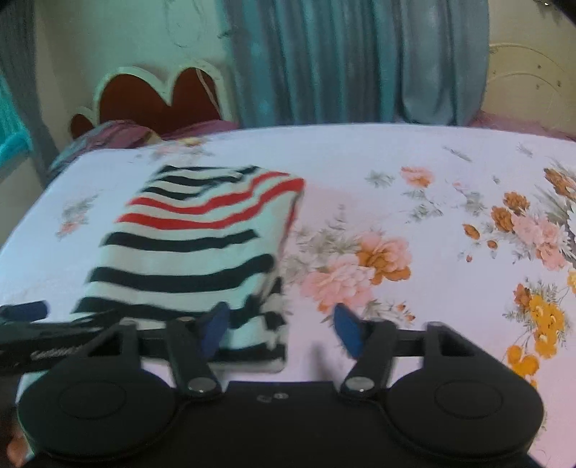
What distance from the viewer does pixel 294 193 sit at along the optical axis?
32.7 cm

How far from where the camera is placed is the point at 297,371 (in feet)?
0.595

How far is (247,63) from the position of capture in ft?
4.152

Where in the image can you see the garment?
(187, 245)

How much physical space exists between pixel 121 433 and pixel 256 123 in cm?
166.7

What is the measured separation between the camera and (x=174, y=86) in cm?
138.9

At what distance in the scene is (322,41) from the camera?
3.735 feet

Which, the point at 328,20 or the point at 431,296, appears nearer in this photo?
the point at 431,296

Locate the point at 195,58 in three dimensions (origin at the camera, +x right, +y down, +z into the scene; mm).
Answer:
(-544, -1134, 1280)

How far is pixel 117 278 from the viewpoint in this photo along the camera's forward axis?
225 mm

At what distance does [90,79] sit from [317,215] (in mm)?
2169

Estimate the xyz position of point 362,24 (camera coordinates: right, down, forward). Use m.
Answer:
(0.423, -1.198, 1.049)

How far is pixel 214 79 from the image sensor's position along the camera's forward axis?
136.1cm

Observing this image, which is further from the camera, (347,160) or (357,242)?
(347,160)

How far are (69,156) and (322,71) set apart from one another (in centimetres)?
148.8

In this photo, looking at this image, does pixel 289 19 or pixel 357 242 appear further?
pixel 289 19

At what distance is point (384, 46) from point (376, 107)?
1.291 feet

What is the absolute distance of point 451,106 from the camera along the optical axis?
118.2 centimetres
